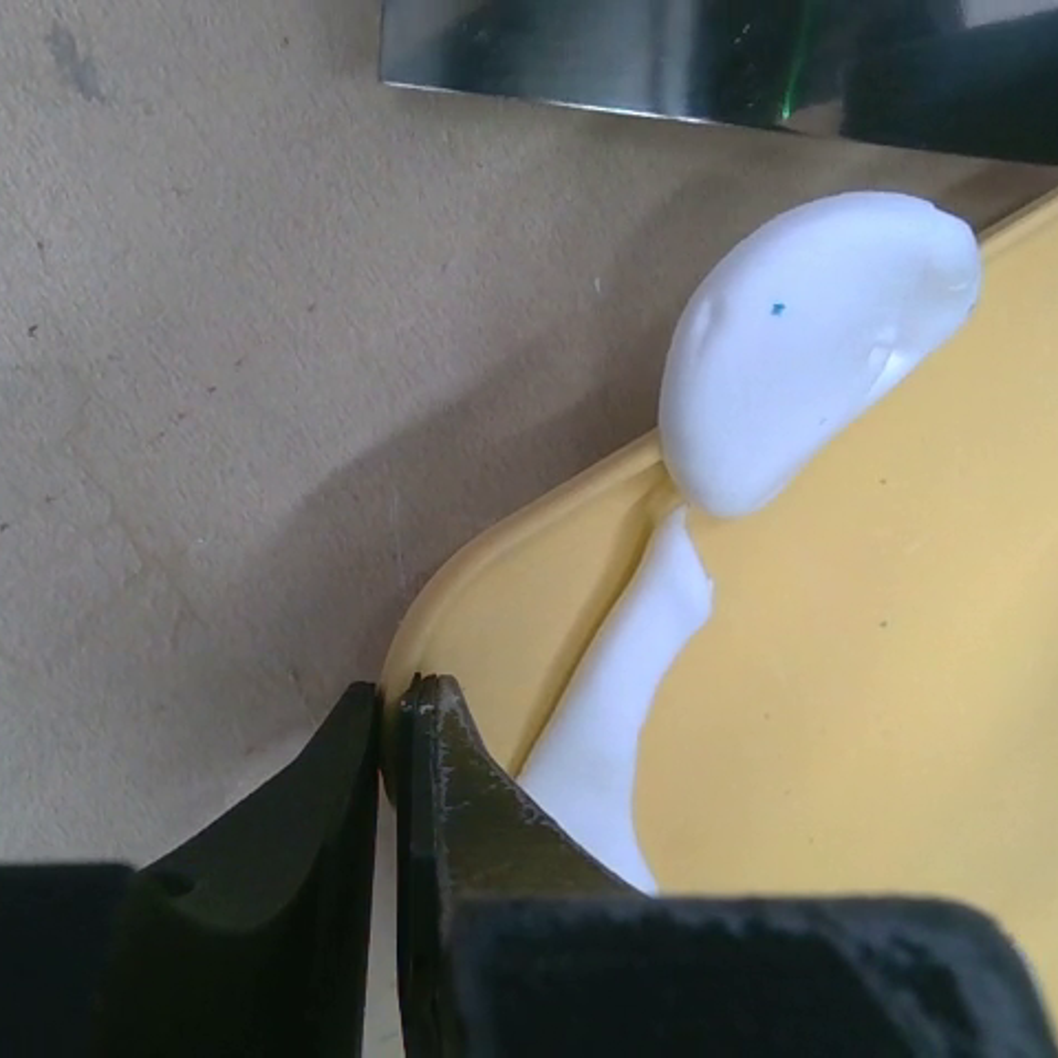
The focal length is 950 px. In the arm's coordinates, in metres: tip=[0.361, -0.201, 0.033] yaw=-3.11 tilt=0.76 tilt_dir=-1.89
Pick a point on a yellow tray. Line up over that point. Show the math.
Yellow tray: pixel (997, 710)
Spot straight below the gripper: (374, 658)
Gap right in the image ≈ 0.142 m
Gap up in the image ≈ -0.023 m
Image right, in the arm's axes = (cos(yaw), sin(yaw)) = (cos(-3.11), sin(-3.11)) = (-1.000, -0.032)
Image up, in the arm's axes = (-sin(yaw), cos(yaw)) = (0.032, -1.000)
Move = gap right × image right + gap up × image up = 0.142 × (-1.000, -0.032) + (-0.023) × (0.032, -1.000) = (-0.143, 0.018) m
New position = tip + move = (0.361, -0.201) + (-0.143, 0.018) = (0.218, -0.183) m
Length of the move = √((-0.143)² + 0.018²) = 0.144 m
Lined up already (within 0.02 m)? 0.144 ≥ 0.02, so no
